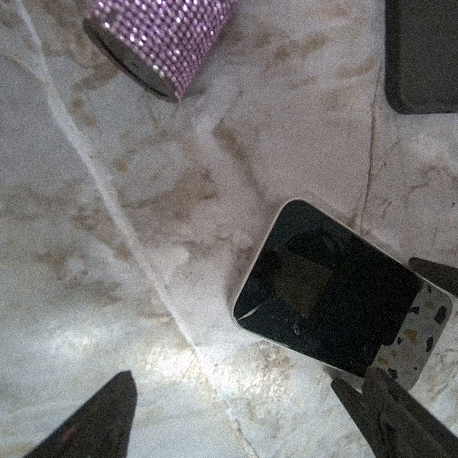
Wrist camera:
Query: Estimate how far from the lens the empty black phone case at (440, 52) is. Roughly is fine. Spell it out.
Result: six inches
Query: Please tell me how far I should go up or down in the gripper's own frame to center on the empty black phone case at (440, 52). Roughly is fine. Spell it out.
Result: four inches up
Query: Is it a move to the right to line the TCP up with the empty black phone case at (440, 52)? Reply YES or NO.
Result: YES
